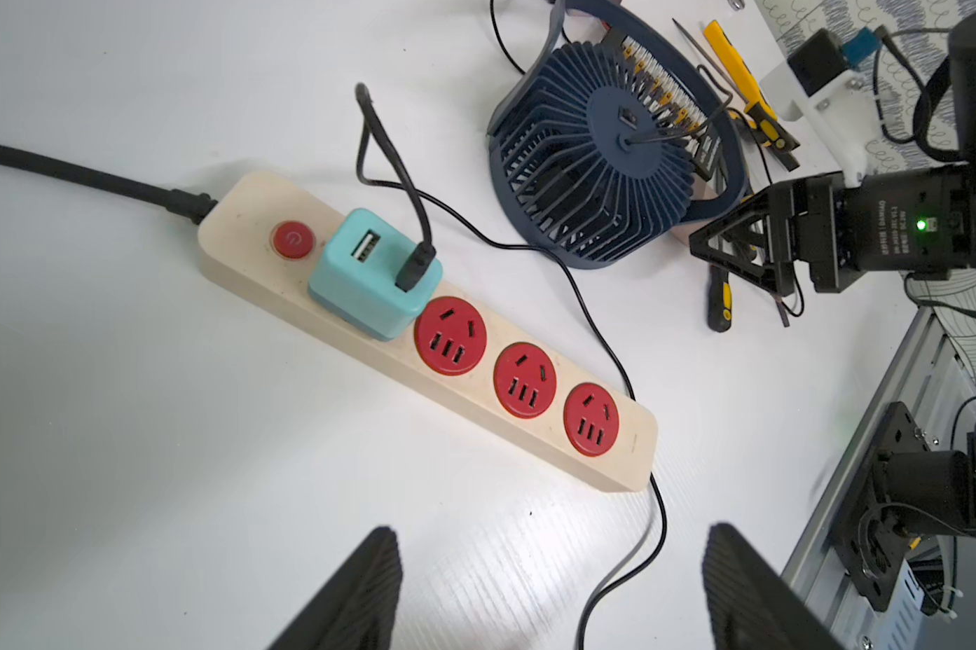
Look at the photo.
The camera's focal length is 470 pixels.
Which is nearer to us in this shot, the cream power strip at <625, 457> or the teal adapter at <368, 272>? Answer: the teal adapter
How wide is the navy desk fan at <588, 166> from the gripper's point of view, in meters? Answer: 0.148 meters
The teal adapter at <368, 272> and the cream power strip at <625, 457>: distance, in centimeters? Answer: 17.1 centimeters
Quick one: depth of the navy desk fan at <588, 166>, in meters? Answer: 0.276 meters
